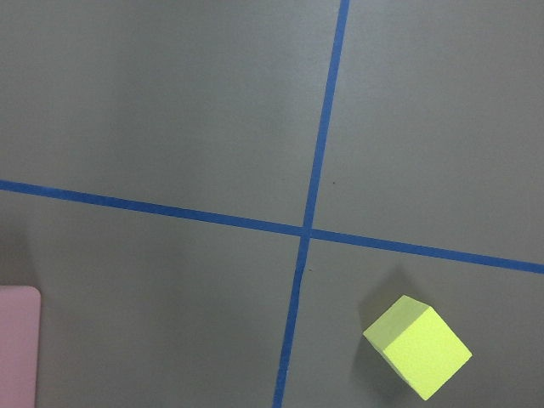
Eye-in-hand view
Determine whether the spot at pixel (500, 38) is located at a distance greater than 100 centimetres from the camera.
no
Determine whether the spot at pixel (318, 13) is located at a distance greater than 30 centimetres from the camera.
yes
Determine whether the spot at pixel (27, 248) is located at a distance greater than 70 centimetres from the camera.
no
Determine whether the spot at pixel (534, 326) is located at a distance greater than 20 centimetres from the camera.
yes
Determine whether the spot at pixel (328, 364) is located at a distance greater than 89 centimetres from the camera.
no
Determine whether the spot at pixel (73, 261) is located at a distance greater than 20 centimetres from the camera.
yes
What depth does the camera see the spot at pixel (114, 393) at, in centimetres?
38.7
